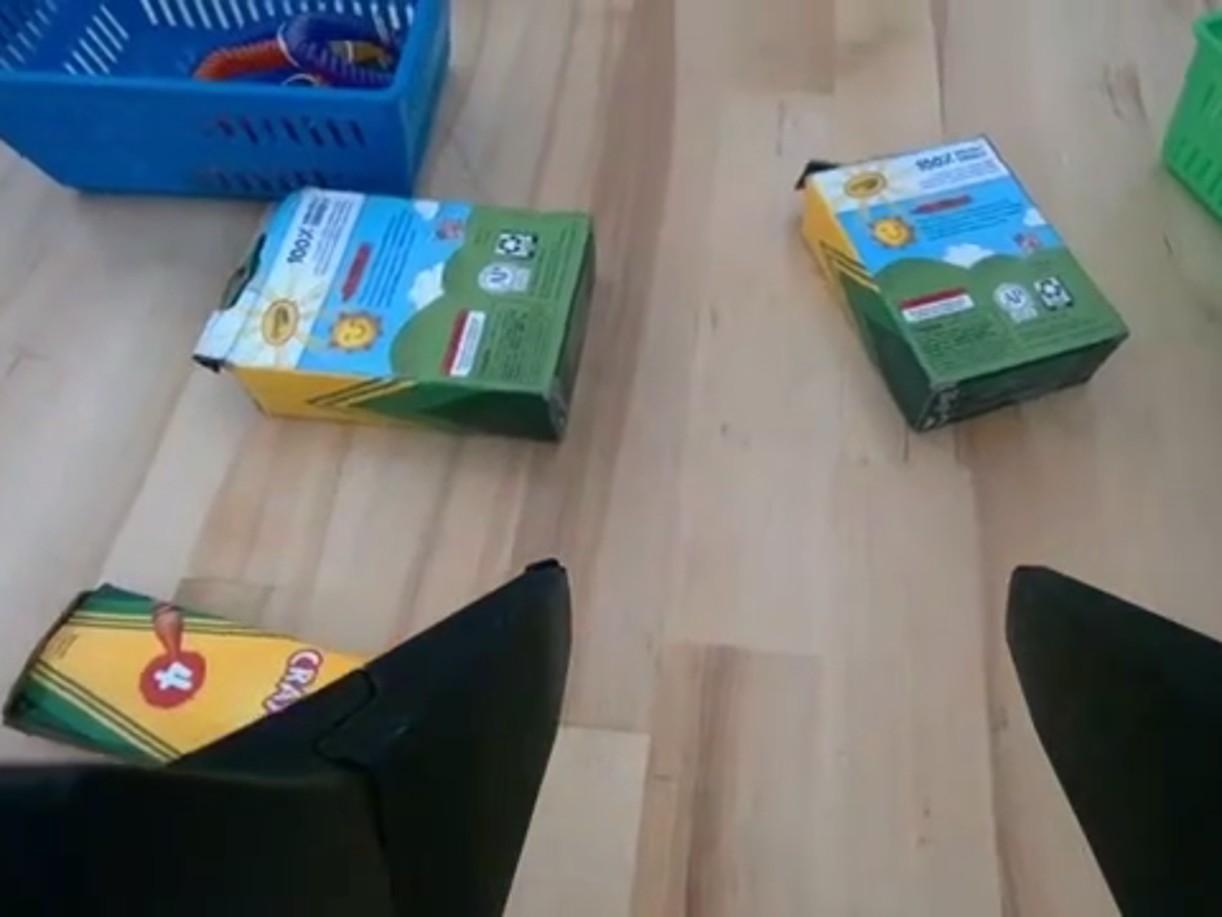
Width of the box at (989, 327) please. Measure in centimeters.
~8 cm.
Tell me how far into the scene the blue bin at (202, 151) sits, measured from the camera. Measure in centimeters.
~28 cm.
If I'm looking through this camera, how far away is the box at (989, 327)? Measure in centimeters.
~26 cm.
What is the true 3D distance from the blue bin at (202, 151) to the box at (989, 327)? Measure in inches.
~11 in.
